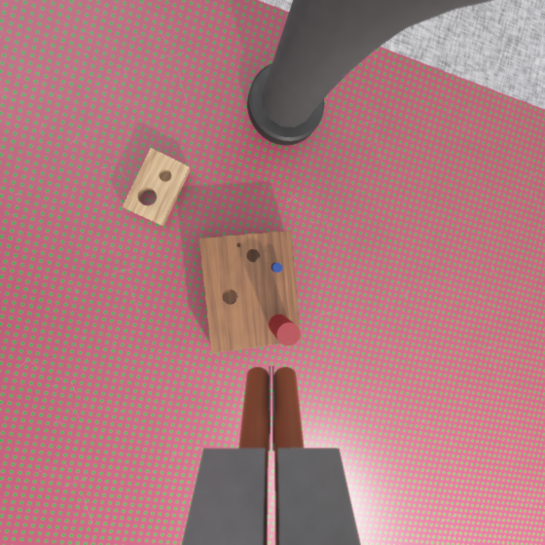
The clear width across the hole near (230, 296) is 17 millimetres.
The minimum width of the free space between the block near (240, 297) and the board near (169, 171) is 43 millimetres.
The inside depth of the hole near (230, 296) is 8 millimetres.
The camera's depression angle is 79 degrees.
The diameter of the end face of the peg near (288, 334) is 24 millimetres.
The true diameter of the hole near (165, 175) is 14 millimetres.
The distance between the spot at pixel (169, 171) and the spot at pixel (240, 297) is 160 millimetres.
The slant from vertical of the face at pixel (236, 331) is 90 degrees.
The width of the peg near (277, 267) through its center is 11 millimetres.
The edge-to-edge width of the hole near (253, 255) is 15 millimetres.
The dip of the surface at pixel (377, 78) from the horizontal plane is 0 degrees.
